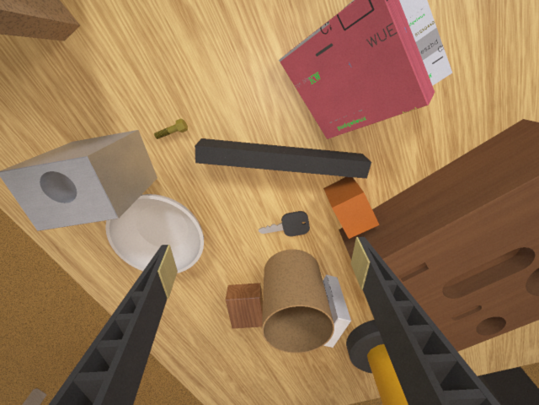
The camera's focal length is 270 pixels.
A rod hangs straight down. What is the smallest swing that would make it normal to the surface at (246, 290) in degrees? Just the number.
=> 90
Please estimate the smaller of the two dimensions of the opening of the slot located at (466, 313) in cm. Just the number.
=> 1
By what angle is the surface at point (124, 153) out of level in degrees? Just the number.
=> 90
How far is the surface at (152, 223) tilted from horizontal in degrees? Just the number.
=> 0
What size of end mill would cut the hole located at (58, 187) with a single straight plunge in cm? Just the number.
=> 2
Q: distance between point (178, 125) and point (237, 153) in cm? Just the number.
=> 5
